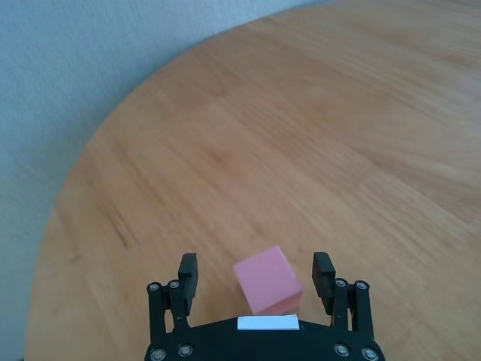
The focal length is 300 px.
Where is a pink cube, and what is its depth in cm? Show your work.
Location: (268, 279)
Edges: (256, 255), (279, 304)
Apparent span = √((279 − 256)² + (304 − 255)²) = 54 px
Actual span ≈ 3.0 cm
Depth = focal length × actual span ÷ apparent span = 300 × 3.0 ÷ 54 = 16.7 cm
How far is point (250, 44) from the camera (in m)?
0.370
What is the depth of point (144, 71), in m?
0.397
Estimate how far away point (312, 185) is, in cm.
23.5
